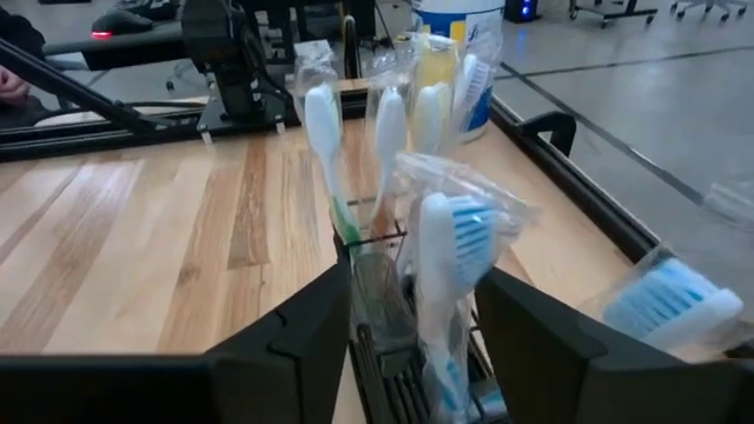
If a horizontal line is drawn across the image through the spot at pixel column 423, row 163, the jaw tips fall below it.
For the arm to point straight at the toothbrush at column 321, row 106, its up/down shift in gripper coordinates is 4.1 cm up.
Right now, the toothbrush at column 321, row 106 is 8.9 cm from the gripper tips.
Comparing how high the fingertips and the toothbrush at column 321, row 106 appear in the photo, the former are lower.
